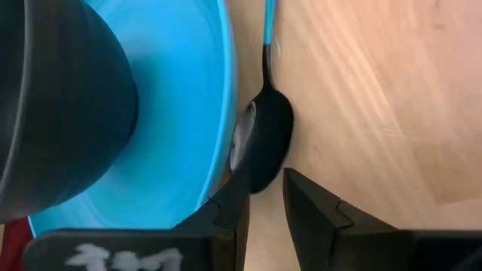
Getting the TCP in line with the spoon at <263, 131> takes 0mm to the left and 18mm up.
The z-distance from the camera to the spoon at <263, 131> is 113mm.
